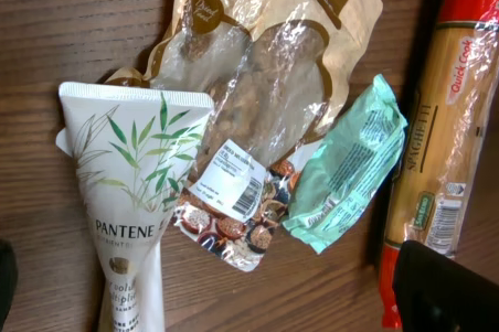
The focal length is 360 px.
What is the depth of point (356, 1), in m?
0.251
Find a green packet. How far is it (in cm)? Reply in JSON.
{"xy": [353, 160], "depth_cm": 25.3}
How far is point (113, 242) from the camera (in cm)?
18.6
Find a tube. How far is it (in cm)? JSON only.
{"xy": [135, 127], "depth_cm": 18.5}
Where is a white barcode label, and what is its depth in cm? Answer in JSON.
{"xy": [227, 186], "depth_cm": 22.2}
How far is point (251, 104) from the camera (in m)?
0.225
